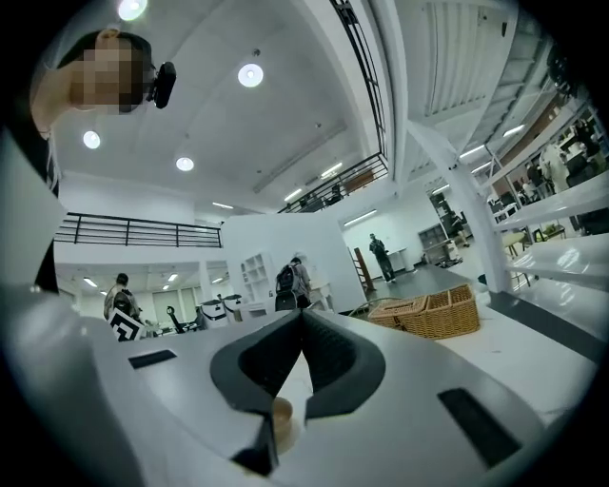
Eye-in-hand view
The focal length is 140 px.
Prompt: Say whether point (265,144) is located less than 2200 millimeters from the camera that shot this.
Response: No

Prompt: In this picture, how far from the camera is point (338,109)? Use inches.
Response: Its depth is about 141.1 inches.

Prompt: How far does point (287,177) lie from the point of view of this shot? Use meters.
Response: It's 5.985 meters away.

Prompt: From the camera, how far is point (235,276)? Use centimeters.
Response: 378.2 centimeters.

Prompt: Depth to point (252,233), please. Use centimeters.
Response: It's 369.6 centimeters away.

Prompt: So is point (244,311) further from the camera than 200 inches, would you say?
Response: No

